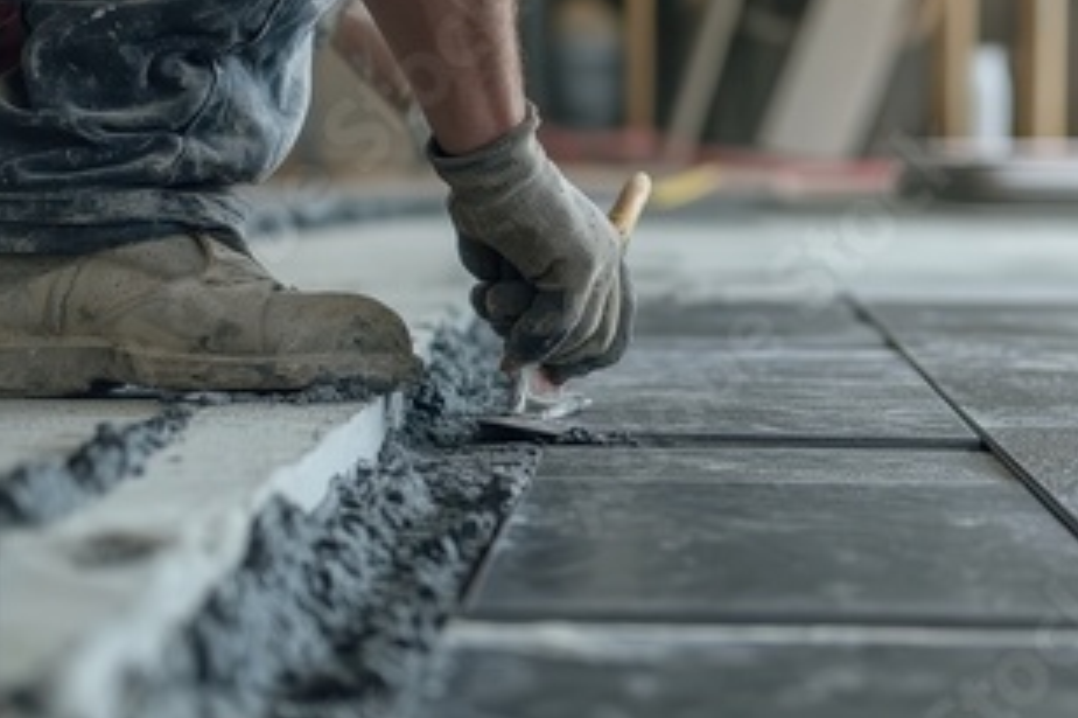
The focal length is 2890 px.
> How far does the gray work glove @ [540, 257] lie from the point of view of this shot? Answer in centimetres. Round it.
194
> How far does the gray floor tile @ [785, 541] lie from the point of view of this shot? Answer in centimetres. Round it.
168
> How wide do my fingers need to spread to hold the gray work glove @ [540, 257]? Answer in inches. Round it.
4
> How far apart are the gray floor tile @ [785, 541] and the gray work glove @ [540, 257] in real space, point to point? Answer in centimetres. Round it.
35
